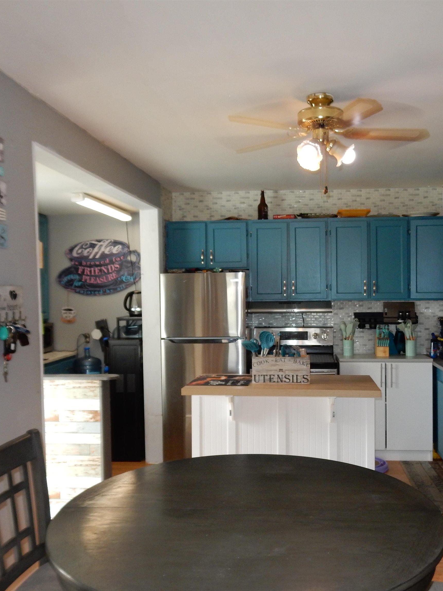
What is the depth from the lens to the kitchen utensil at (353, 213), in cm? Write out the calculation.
Edges: (336, 212), (370, 212)
Actual size parallel to the image plane ≈ 31.5 cm
Size in the image = 370 - 336 = 34 px
Focal length ≈ 570 px
Distance from the camera = focal length · actual size / size in the image = 570 · 31.5 / 34 = 528.1 cm
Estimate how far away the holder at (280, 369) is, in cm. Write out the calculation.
Edges: (251, 369), (310, 369)
Actual size parallel to the image plane ≈ 38.0 cm
Size in the image = 310 - 251 = 59 px
Distance from the camera = focal length · actual size / size in the image = 570 · 38.0 / 59 = 367.1 cm
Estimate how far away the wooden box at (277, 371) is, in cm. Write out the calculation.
Edges: (251, 369), (310, 369)
Actual size parallel to the image plane ≈ 38.1 cm
Size in the image = 310 - 251 = 59 px
Distance from the camera = focal length · actual size / size in the image = 570 · 38.1 / 59 = 368.1 cm
